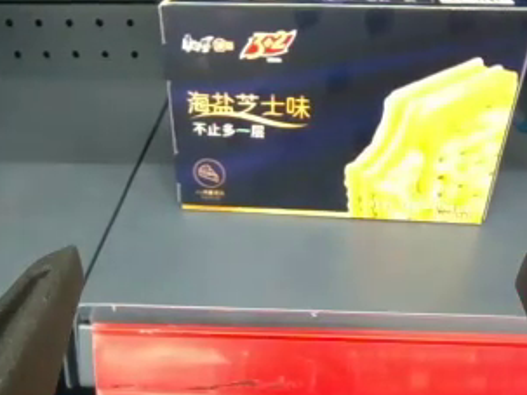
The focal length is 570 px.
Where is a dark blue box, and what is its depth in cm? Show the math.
Pixel: (345, 113)
Opposite edges: (170, 99), (514, 110)
Apparent size = √((514 - 170)² + (110 - 99)²) = 344 px
Actual size ≈ 16.5 cm
Distance from the camera = focal length × actual size / apparent size = 570 × 16.5 / 344 = 27.3 cm
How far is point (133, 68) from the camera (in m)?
0.502
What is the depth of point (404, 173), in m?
0.290
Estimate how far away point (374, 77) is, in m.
0.263
